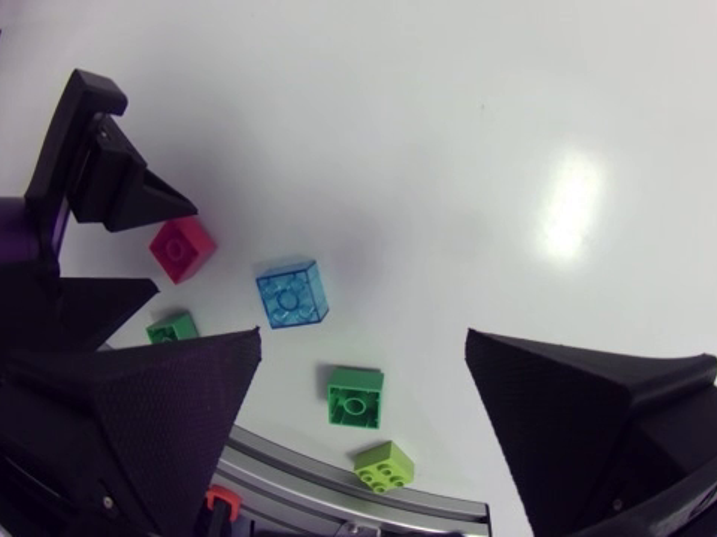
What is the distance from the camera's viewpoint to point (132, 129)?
19.3 cm

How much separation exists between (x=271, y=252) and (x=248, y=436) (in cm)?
15.5

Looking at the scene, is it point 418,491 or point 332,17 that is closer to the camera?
point 332,17

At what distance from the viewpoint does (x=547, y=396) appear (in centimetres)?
6.6

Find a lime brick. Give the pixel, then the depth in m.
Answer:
[381, 469], 0.205 m

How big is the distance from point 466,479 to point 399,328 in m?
0.151

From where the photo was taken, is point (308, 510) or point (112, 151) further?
point (308, 510)

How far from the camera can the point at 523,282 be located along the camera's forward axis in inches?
7.02

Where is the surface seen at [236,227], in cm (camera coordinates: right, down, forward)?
(-7.5, -2.5, 19.8)

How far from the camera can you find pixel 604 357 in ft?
0.200

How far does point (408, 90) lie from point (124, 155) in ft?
0.459

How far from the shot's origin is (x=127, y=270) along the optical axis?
0.736 ft

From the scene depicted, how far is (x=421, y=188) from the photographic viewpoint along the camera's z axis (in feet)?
0.572

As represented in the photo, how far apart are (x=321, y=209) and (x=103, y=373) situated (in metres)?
0.152

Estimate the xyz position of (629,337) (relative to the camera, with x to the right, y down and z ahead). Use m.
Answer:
(0.184, 0.051, 0.174)

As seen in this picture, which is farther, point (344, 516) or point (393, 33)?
point (344, 516)

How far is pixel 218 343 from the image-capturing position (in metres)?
0.084

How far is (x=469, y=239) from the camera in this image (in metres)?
0.177
